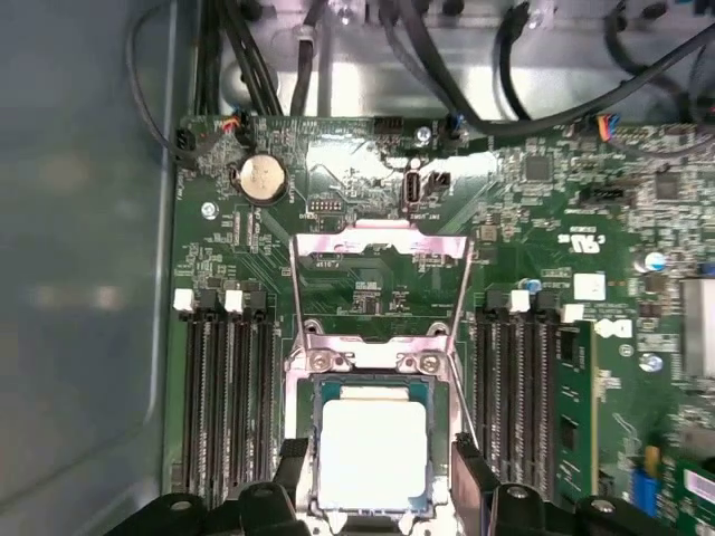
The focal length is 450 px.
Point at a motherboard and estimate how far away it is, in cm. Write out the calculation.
Pixel: (396, 285)
Edges: (170, 325), (706, 325)
Apparent span = 706 - 170 = 536 px
Real span ≈ 22.8 cm
Distance = focal length · real span / apparent span = 450 · 22.8 / 536 = 19.1 cm
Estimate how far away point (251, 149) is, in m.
0.199
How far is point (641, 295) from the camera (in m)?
0.194
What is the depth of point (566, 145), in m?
0.199
